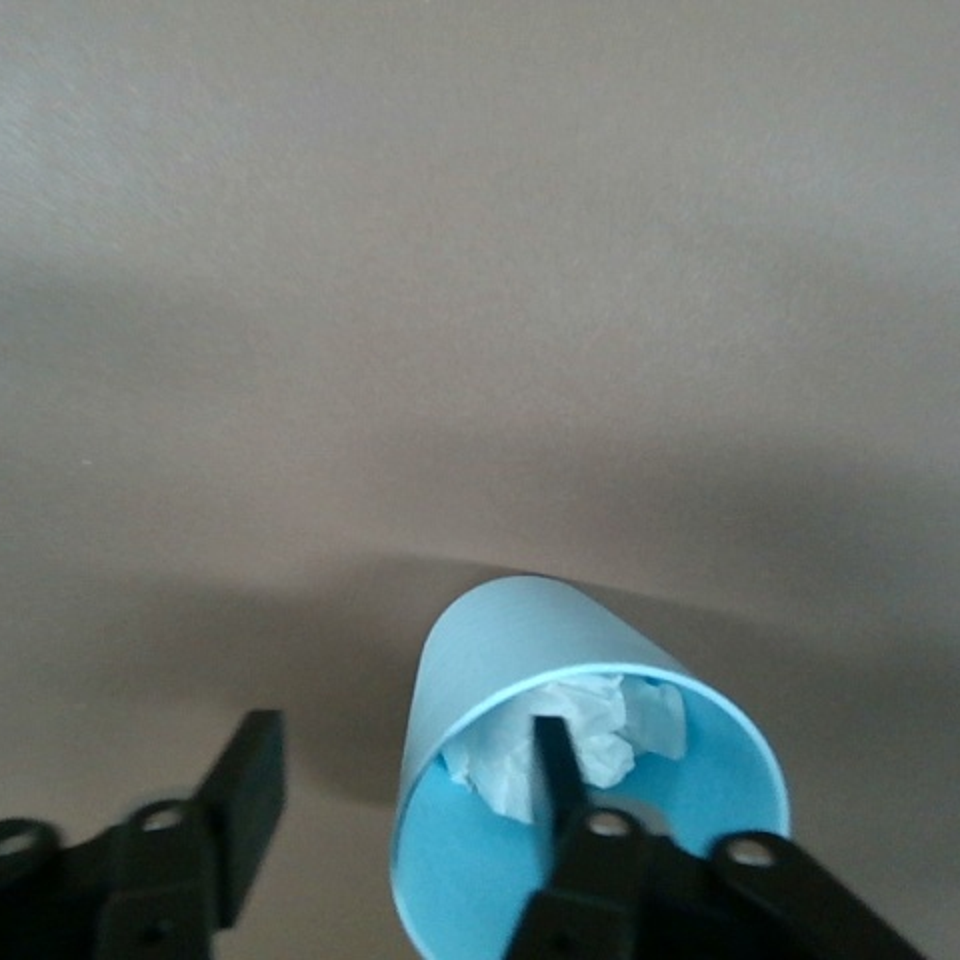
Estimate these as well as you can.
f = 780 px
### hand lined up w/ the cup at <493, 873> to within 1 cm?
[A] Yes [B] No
[B]

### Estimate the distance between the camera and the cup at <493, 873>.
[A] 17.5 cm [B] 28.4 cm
[A]

